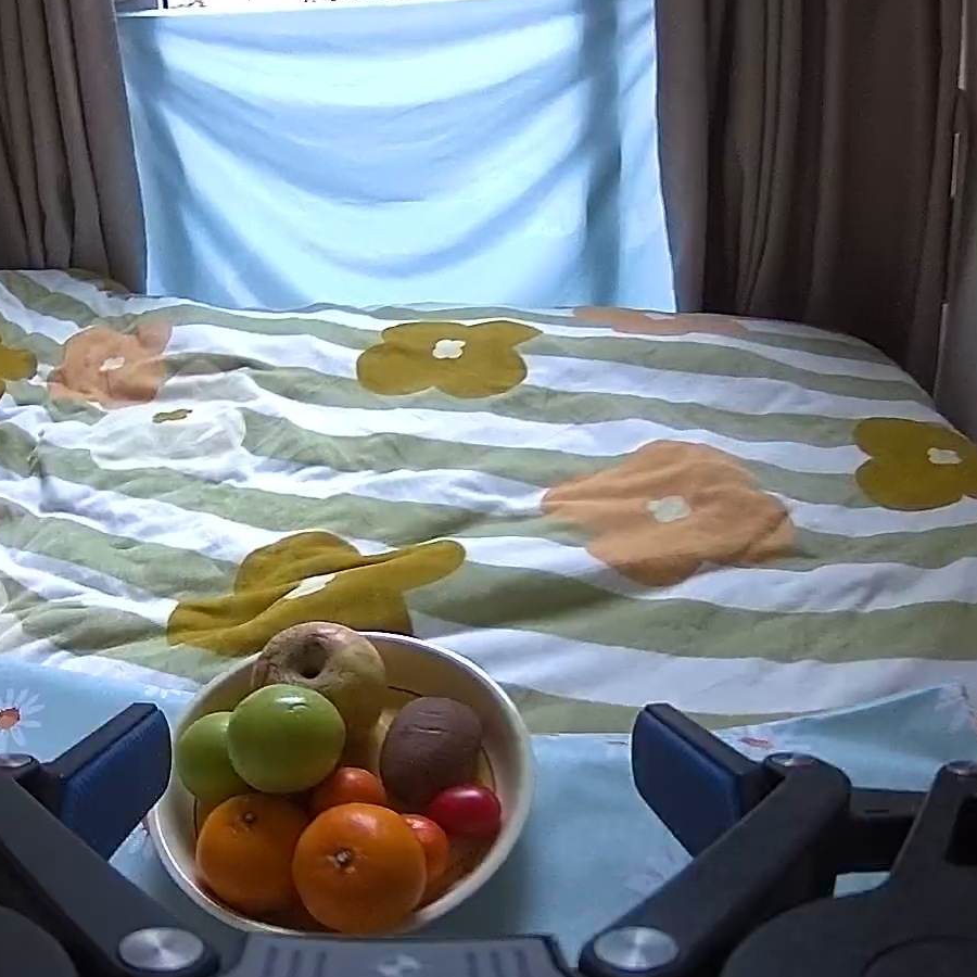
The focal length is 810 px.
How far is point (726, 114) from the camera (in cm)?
122.3
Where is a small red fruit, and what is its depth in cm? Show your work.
Pixel: (467, 808)
Opposite edges: (426, 810), (502, 810)
Span in pixels = 502 - 426 = 76 px
Real span ≈ 3.7 cm
Distance from the camera = focal length · real span / span in pixels = 810 · 3.7 / 76 = 39.4 cm
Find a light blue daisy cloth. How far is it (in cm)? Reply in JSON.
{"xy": [593, 852], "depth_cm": 38.0}
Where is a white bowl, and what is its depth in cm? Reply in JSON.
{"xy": [424, 671], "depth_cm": 46.4}
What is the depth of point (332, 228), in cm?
161.2
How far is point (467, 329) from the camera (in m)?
1.269
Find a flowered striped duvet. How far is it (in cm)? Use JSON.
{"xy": [732, 519], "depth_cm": 84.9}
